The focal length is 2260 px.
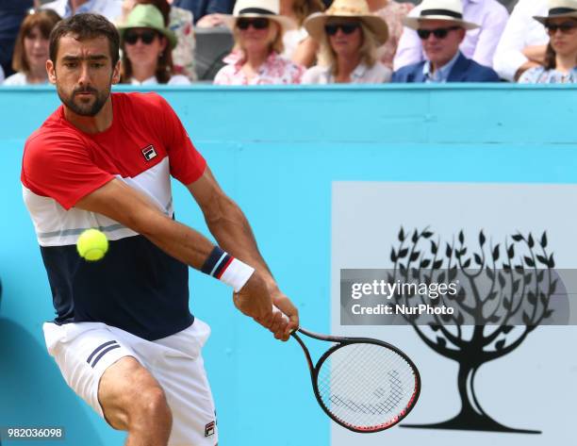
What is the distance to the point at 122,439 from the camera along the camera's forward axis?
37.8 ft

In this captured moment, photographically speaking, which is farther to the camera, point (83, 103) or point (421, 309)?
point (421, 309)

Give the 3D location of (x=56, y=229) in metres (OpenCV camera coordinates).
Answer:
(-0.92, 0.03, 8.93)

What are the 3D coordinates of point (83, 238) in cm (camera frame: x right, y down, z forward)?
(-77, 6, 845)

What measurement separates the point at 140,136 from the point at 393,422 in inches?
62.4

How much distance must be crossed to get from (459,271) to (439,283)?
4.6 inches

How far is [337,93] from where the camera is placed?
11.3m

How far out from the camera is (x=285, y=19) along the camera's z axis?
537 inches

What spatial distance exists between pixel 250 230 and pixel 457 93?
200 centimetres

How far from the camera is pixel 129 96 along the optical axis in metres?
9.25

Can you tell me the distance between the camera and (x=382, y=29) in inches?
527

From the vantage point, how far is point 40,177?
8.61m

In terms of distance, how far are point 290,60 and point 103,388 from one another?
5560 millimetres

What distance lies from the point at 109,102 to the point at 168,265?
0.71 meters

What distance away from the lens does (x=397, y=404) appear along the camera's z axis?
980 centimetres

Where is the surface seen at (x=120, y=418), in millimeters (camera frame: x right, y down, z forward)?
(-612, 710, 8234)

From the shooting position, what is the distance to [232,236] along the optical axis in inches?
371

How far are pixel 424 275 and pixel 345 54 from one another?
2.48 meters

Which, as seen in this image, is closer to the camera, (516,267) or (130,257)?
(130,257)

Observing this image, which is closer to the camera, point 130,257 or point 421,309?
point 130,257

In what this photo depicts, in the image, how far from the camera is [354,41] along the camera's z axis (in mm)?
13297
